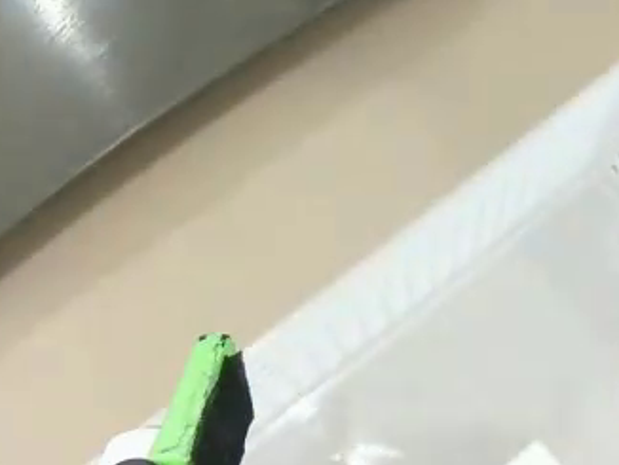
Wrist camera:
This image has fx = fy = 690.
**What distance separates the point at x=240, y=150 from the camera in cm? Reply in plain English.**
Approximately 34.2 cm.

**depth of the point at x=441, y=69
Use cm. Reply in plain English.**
Depth: 34.3 cm.

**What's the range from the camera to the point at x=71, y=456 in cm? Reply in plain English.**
30.4 cm from the camera.

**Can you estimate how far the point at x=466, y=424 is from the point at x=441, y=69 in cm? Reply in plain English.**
Looks like 17.7 cm.

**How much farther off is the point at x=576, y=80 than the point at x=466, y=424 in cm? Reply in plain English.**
4.5 cm farther.

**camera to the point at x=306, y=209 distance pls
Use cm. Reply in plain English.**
Close to 32.7 cm.

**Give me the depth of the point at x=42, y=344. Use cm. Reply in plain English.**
Approximately 32.3 cm.

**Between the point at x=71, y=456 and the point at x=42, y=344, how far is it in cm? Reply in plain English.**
approx 5.6 cm

